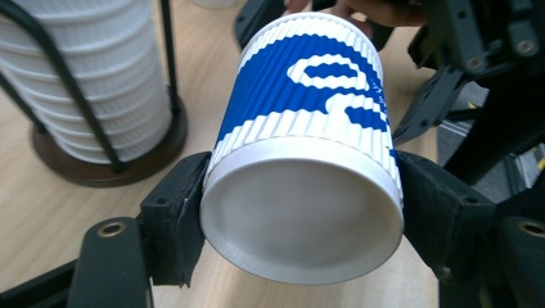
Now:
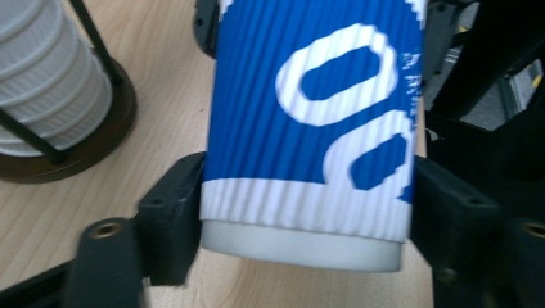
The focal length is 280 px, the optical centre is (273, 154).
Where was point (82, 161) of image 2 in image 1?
[137, 173]
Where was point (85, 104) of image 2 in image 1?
[153, 126]
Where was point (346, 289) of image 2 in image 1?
out of view
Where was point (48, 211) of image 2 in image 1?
[99, 213]
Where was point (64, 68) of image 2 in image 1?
[149, 96]
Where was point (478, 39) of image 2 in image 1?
[488, 118]
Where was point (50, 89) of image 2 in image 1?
[135, 110]
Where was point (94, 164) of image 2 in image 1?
[144, 178]
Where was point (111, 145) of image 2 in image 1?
[162, 164]
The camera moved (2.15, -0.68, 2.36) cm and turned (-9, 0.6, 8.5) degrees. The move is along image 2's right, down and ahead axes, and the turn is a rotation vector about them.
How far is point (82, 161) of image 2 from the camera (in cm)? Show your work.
Same point in image 1: (137, 173)
Lens distortion: small
With the camera's turn undone = (137, 173) rotated by (9, -0.6, -8.5) degrees = (135, 149)
Shift in x = 135 - 82 = 53 px
Pixels from centre = 135 - 273 = -138 px
Depth = (focal length * move right - pixels from centre * move ahead) / shift = (280 * 2.15 - (-138) * 2.36) / 53 = (602 - (-325.68)) / 53 = 927.68 / 53 = 17.5 cm
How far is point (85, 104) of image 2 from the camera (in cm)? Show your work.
Same point in image 1: (153, 126)
Lens distortion: small
With the camera's turn undone = (153, 126) rotated by (9, -0.6, -8.5) degrees = (140, 99)
Shift in x = 140 - 85 = 55 px
Pixels from centre = 140 - 273 = -133 px
Depth = (focal length * move right - pixels from centre * move ahead) / shift = (280 * 2.15 - (-133) * 2.36) / 55 = (602 - (-313.88)) / 55 = 915.88 / 55 = 16.7 cm
